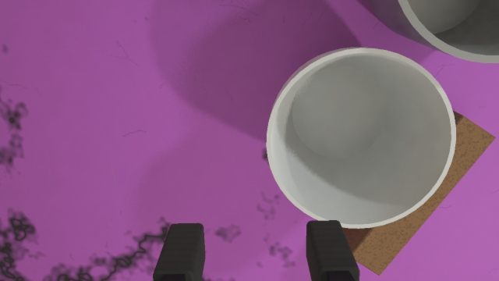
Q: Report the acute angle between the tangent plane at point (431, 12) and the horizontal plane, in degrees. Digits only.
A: 0
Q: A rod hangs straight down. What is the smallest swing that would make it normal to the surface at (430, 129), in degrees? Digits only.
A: 86
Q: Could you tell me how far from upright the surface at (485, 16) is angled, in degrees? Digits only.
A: 5
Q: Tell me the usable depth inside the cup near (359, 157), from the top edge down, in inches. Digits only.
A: 3.2
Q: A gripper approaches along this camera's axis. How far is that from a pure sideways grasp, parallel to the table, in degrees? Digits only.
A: 75
